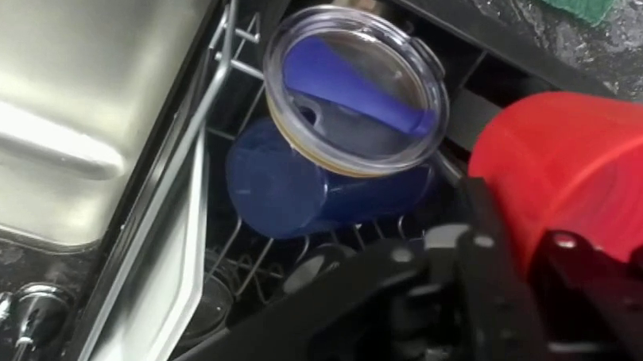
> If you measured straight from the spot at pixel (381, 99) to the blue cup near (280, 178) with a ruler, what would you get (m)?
0.063 m.
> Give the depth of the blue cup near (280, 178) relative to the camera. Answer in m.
0.282 m.
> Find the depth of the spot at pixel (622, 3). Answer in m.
0.421 m.
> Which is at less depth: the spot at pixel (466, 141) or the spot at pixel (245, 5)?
The spot at pixel (466, 141).
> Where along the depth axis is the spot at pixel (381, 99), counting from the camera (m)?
0.255 m.
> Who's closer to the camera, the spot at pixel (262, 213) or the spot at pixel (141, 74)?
The spot at pixel (262, 213).
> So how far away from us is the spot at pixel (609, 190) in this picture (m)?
0.181 m.
